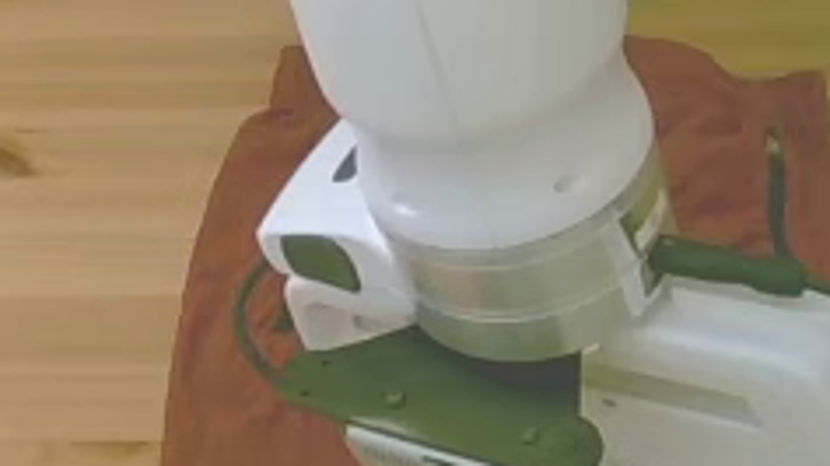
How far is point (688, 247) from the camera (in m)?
0.40
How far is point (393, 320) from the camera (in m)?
0.47
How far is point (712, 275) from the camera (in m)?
0.39
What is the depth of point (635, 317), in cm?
40.4
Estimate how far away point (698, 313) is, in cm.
39.8
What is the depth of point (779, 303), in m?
0.39
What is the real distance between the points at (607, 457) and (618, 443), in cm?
1.2
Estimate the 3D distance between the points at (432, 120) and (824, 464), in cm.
15.7
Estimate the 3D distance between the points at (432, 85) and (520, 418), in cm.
16.9
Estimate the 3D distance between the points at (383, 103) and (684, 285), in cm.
11.4
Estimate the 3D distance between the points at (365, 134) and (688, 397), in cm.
13.1
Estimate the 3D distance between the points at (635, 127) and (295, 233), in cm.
11.7
